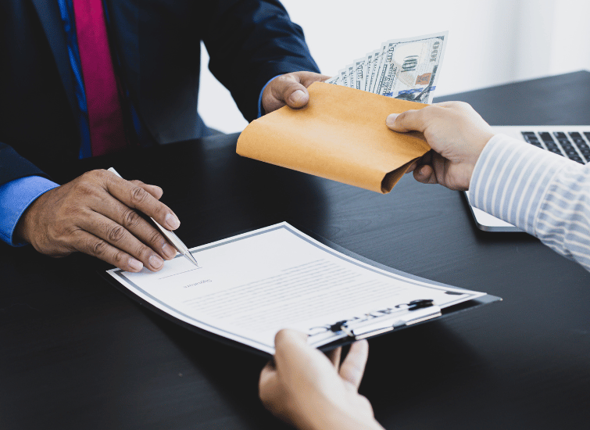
Camera distance of the white paper document seen at (280, 288)? Answer in a sentence.
Relative to the camera, the white paper document seen at (280, 288) sits at a depth of 70.9 cm.
whats closer to the camera the manila envelope seen at (337, 138) or the black clipboard
Answer in a sentence.
Weighing the manila envelope seen at (337, 138) against the black clipboard for camera distance, the nearer is the black clipboard.
From this vantage point, how far off is the clipboard clip? Answer in a sentence.
In camera coordinates, the clipboard clip has a depth of 63.4 cm.
At what distance from the camera does the spot at (566, 360) appear? Answer in a sentence.
The distance from the camera to the spot at (566, 360) is 63.5 cm.
